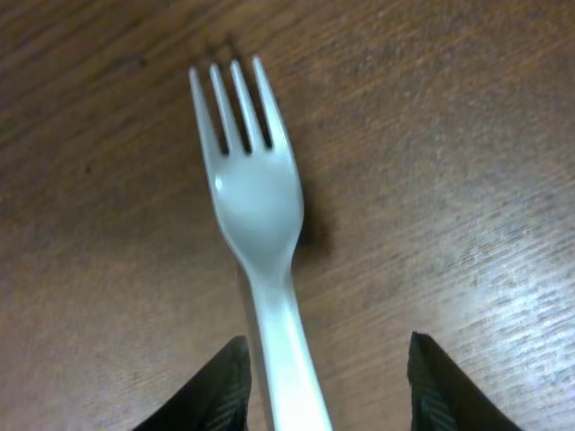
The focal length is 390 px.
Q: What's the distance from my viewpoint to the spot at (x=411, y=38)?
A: 10.3 centimetres.
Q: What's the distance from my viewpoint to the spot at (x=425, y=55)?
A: 10.4 centimetres.
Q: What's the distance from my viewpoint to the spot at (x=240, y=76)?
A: 10.8 centimetres.
